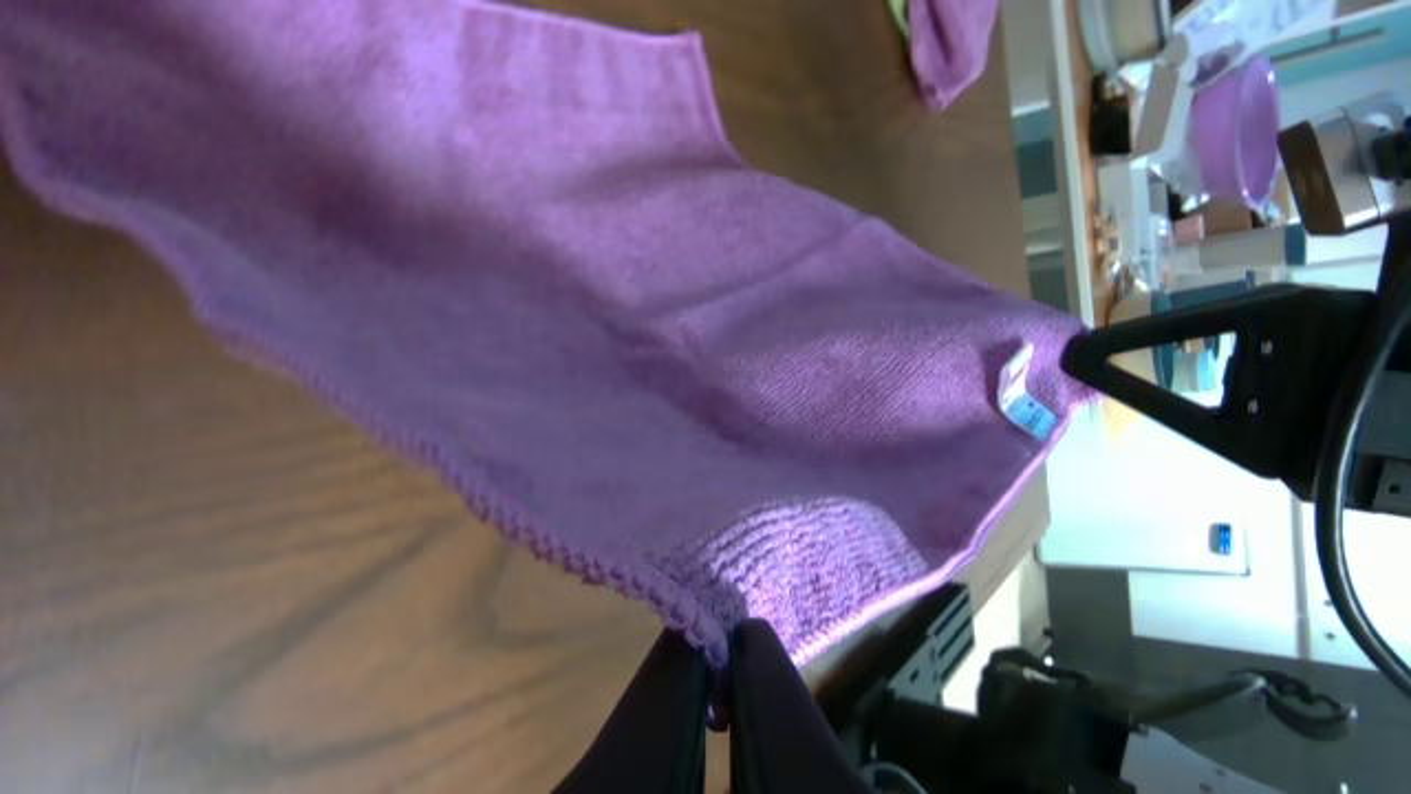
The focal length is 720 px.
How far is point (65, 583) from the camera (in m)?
0.187
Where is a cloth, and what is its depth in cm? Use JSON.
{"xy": [448, 206], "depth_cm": 26.9}
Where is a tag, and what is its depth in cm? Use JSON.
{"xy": [1026, 411], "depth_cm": 27.3}
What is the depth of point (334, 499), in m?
0.240
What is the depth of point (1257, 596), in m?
3.282
